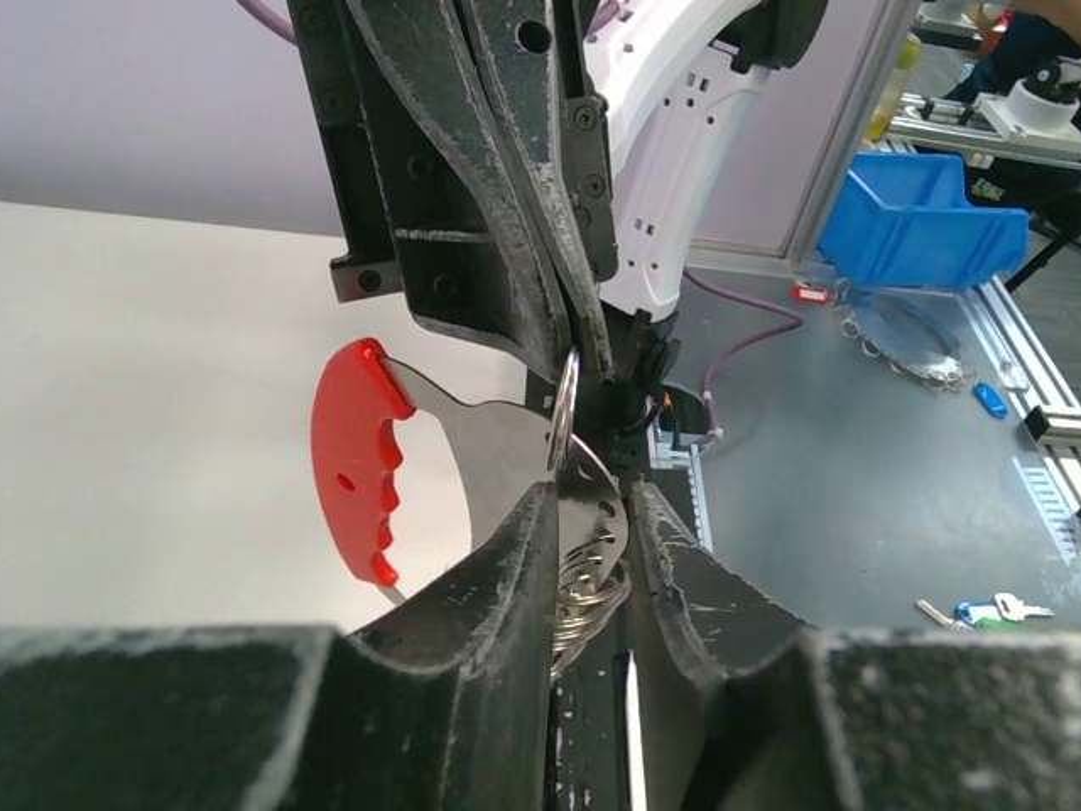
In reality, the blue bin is 23.8 centimeters wide.
